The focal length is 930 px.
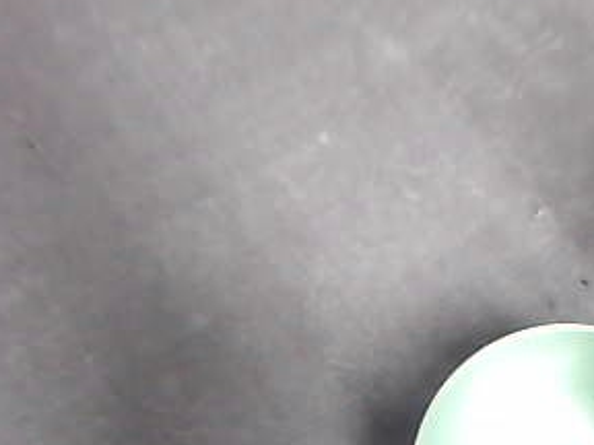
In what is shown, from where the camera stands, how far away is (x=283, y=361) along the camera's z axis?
485 millimetres

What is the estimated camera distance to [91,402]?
0.479 m

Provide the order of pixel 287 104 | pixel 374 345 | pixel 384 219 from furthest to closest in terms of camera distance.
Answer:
pixel 287 104 → pixel 384 219 → pixel 374 345

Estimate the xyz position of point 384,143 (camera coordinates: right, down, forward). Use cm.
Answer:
(5.1, -4.7, 55.3)

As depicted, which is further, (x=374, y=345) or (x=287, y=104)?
(x=287, y=104)

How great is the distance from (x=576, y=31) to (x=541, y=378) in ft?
0.844

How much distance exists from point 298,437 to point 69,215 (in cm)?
17.7

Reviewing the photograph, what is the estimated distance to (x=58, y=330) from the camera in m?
0.500

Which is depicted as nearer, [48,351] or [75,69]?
[48,351]

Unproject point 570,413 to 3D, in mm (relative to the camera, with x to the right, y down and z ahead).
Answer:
(133, 93, 442)

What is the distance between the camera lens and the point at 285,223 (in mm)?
528

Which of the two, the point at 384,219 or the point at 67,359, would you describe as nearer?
the point at 67,359

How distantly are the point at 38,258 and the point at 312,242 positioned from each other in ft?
0.465

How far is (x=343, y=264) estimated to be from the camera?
513 millimetres

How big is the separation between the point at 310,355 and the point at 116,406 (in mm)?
98

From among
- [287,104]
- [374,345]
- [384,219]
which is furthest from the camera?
[287,104]

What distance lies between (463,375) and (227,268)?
0.513 ft

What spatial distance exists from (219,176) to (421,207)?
11.4 cm

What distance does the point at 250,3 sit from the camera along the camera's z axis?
60.6 cm

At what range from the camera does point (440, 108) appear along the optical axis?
56.5 cm

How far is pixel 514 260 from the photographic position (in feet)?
1.677

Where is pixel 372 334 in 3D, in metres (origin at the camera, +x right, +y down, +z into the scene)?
(0.039, 0.059, 0.491)

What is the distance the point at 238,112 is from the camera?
566 mm
